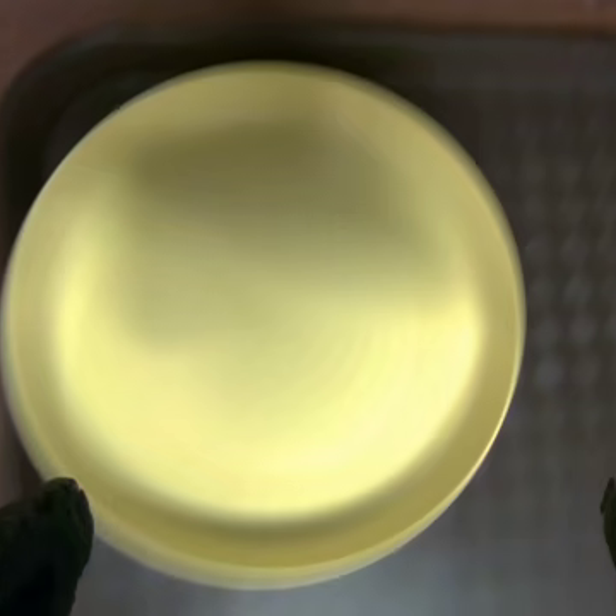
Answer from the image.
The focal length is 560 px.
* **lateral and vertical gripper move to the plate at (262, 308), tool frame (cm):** 3.1 left, 2.5 down
